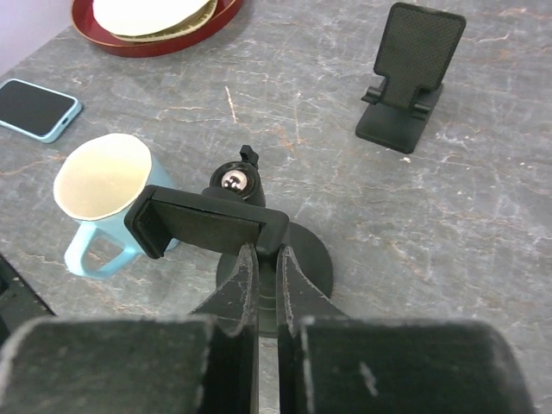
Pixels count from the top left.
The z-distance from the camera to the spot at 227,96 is 17.8 inches.
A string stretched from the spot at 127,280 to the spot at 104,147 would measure 5.4 inches.
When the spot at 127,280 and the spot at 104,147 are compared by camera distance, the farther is the spot at 127,280.
